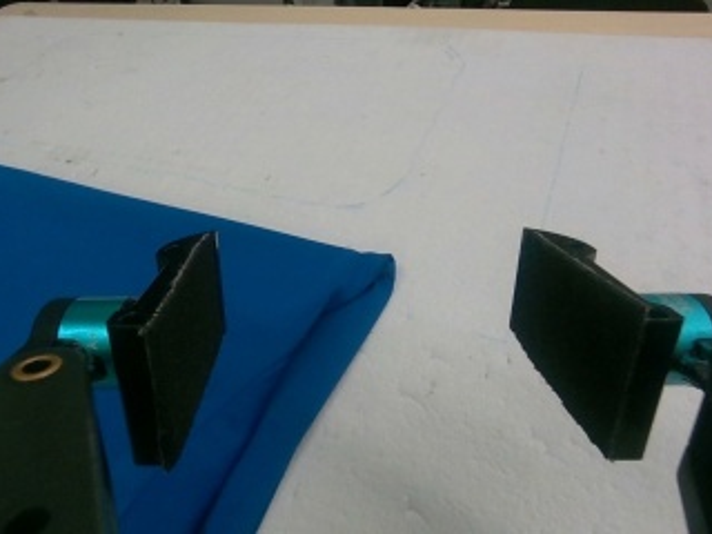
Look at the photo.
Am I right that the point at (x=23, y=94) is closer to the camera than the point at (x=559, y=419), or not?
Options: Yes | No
No
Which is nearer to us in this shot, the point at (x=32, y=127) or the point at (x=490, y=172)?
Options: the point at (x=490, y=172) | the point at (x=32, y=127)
the point at (x=490, y=172)
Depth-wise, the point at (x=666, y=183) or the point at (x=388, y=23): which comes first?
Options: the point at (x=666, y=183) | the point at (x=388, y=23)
the point at (x=666, y=183)
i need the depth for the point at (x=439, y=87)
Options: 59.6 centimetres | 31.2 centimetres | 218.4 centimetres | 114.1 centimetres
31.2 centimetres
